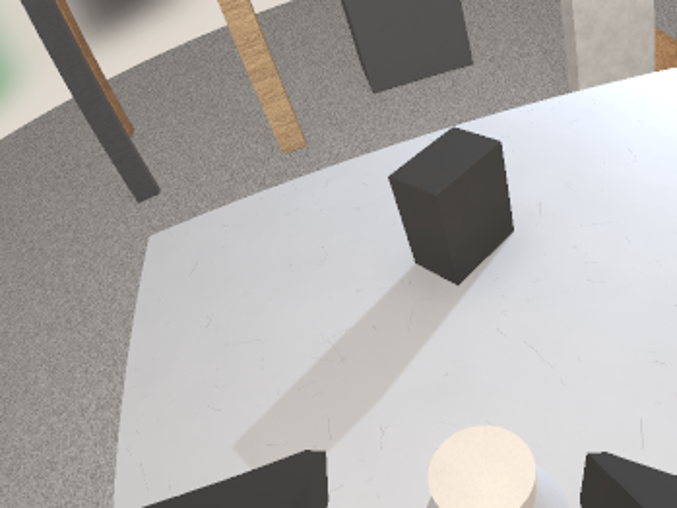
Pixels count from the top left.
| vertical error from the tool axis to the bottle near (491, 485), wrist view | down by 0.5 centimetres |
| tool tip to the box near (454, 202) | 23.7 centimetres |
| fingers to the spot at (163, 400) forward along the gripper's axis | 23.2 centimetres |
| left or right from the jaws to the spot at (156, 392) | left |
